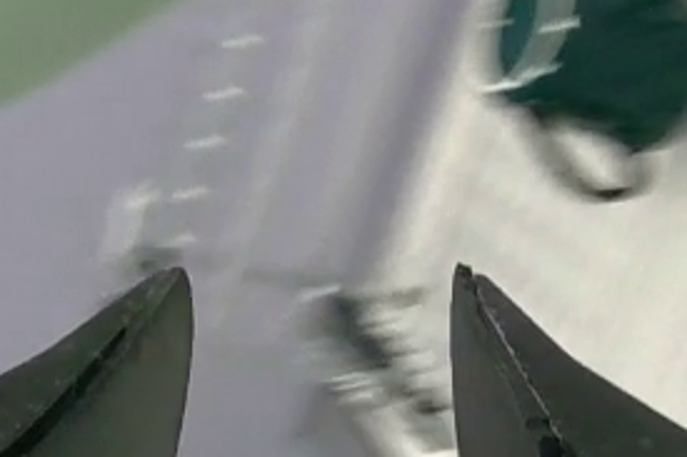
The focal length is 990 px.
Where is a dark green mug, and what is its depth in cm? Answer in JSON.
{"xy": [595, 46], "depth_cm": 44.9}
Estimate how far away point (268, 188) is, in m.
0.797
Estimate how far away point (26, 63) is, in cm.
28.5
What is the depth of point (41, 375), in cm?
10.0
